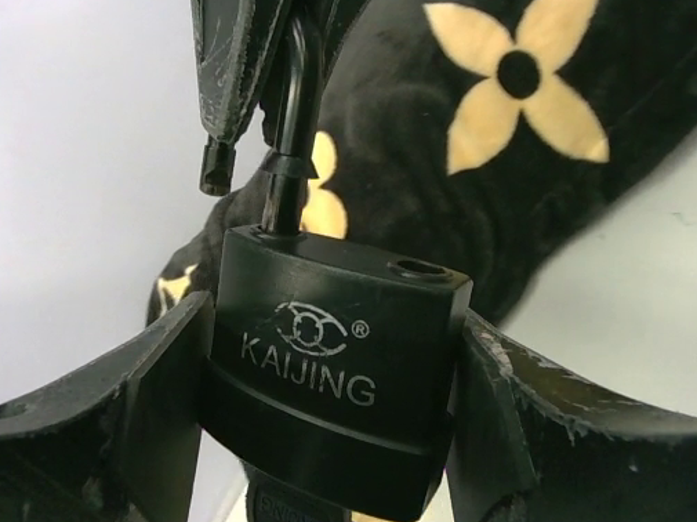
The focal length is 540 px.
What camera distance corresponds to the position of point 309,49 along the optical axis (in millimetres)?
109

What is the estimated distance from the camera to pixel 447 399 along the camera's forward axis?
0.381 feet

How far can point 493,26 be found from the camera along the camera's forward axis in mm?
381

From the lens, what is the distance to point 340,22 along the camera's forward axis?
11.5 cm

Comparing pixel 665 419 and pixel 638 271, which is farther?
pixel 638 271

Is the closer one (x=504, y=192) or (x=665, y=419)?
(x=665, y=419)

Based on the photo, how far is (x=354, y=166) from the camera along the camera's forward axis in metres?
0.416

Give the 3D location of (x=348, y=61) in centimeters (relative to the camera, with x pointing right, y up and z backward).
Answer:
(0.0, 16.9, -44.8)

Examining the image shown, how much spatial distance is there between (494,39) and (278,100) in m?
0.318

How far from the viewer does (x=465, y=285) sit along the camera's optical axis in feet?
0.369

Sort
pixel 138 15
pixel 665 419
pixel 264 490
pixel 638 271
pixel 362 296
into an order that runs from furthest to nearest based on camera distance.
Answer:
pixel 138 15 → pixel 638 271 → pixel 264 490 → pixel 362 296 → pixel 665 419

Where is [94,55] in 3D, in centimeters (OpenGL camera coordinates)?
(-27.8, 22.4, -56.6)

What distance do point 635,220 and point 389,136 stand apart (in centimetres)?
19.2

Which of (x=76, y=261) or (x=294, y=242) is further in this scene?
(x=76, y=261)

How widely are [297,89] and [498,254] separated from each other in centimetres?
34.6

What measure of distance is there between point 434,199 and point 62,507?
36.7cm

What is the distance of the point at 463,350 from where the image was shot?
113mm

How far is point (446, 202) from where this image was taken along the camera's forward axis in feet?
1.342

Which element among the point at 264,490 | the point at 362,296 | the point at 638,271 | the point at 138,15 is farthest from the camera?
the point at 138,15

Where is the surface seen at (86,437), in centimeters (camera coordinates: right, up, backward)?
(-3.4, -2.3, -7.0)

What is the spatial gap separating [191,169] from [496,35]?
0.382m

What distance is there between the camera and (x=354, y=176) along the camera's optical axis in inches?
16.34

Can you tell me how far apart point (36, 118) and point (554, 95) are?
1.695 feet
